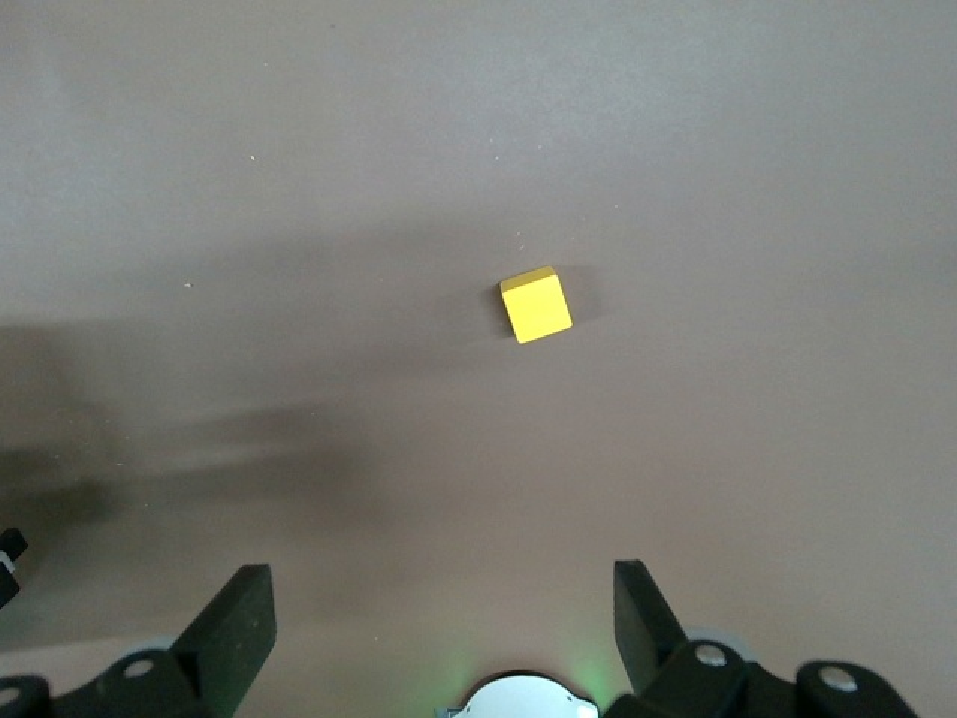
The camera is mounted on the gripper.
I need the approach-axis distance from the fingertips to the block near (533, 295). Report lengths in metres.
0.349 meters
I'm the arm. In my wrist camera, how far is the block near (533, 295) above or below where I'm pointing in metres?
up: 0.077 meters
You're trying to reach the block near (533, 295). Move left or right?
right
